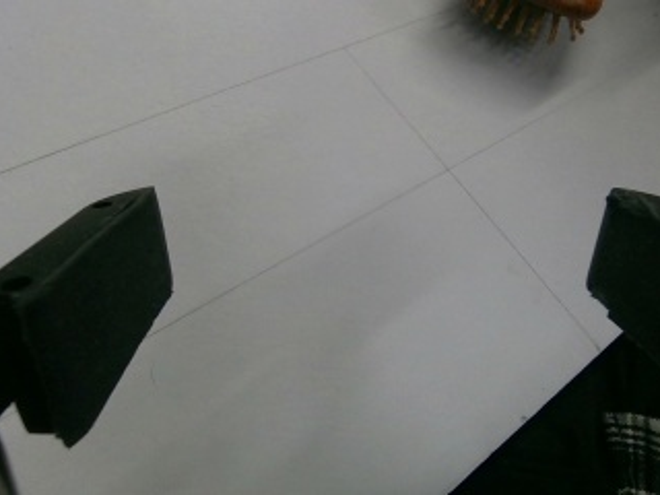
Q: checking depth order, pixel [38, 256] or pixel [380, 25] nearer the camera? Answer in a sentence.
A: That would be pixel [38, 256].
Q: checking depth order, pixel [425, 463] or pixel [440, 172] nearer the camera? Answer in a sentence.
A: That would be pixel [425, 463].
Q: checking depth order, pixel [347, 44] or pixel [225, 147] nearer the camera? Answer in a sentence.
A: That would be pixel [225, 147].
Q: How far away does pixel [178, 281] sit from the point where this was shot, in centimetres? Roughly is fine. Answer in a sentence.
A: That's 18 cm.
